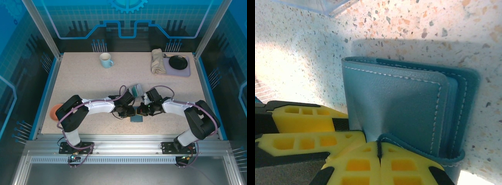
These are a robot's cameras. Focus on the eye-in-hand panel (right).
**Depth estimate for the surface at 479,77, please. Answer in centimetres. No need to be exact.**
7 centimetres

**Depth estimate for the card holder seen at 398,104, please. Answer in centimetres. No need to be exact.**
8 centimetres

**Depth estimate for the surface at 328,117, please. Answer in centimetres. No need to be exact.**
12 centimetres

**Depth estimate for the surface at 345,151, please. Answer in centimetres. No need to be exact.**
9 centimetres

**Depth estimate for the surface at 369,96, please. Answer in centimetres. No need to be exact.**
9 centimetres

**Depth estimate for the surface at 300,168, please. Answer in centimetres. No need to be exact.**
7 centimetres

